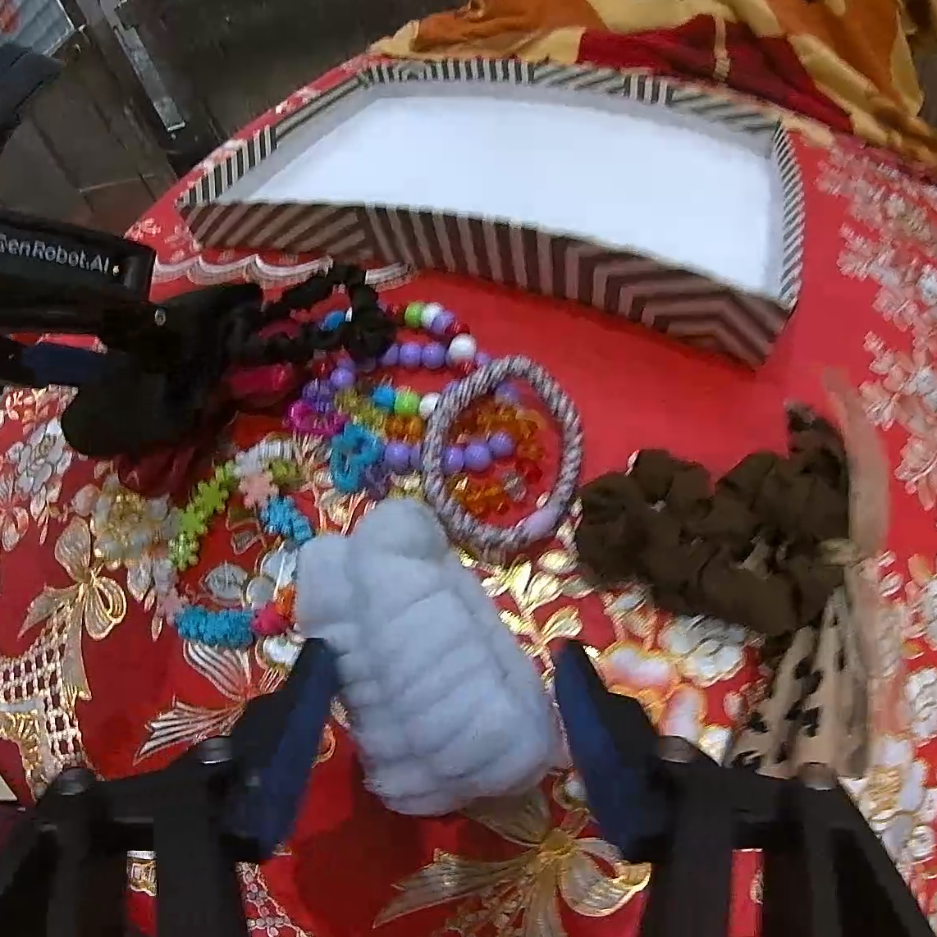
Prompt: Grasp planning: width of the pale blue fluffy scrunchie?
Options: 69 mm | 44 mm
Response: 44 mm

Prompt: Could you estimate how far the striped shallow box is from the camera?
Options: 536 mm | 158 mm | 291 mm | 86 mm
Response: 158 mm

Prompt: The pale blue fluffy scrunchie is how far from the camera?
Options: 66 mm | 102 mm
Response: 102 mm

